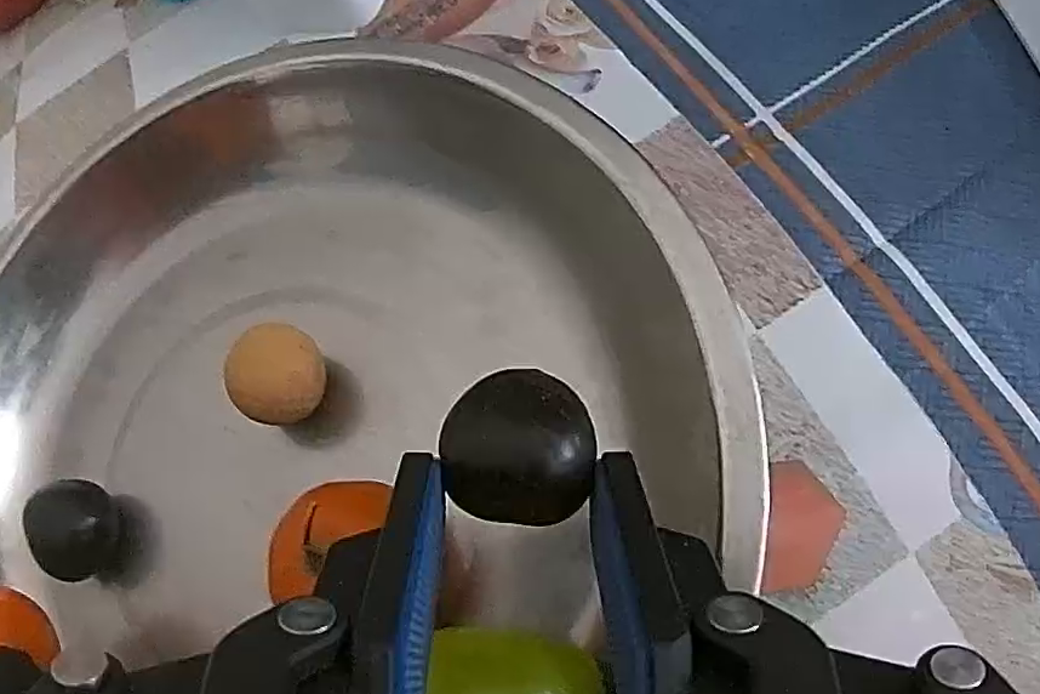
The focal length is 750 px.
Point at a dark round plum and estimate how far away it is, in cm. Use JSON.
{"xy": [519, 449], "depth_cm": 11.7}
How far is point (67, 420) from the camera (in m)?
0.20
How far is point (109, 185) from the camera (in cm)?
20.7
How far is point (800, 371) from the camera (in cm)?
15.7
